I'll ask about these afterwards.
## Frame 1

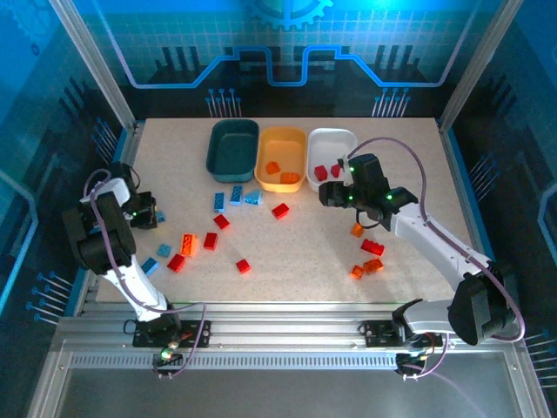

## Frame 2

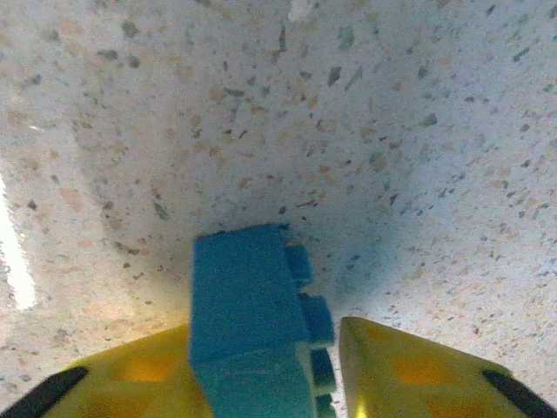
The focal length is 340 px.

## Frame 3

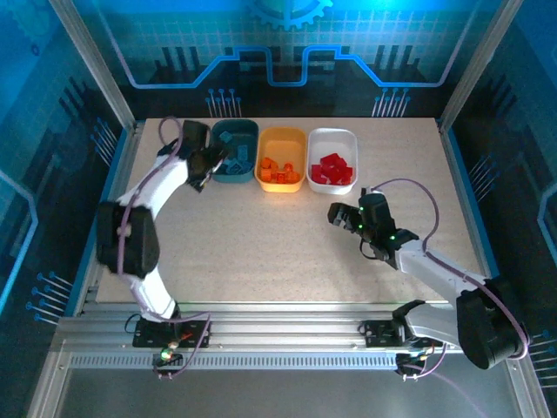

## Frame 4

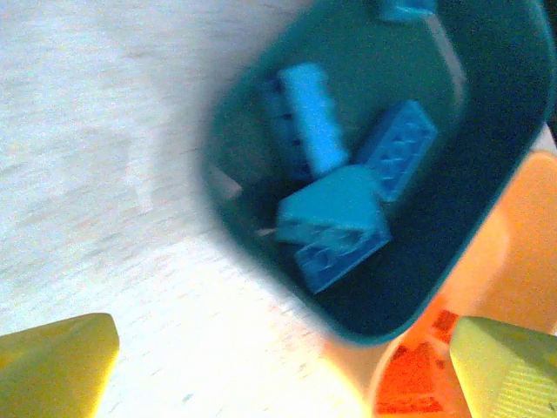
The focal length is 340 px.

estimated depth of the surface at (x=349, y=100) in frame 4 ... 9.1 inches.
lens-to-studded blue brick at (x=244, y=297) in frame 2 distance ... 2.5 inches.
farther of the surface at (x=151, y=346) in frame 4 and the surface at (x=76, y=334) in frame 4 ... The surface at (x=151, y=346) in frame 4.
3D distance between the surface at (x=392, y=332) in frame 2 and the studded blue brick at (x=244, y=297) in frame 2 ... 1.5 inches.
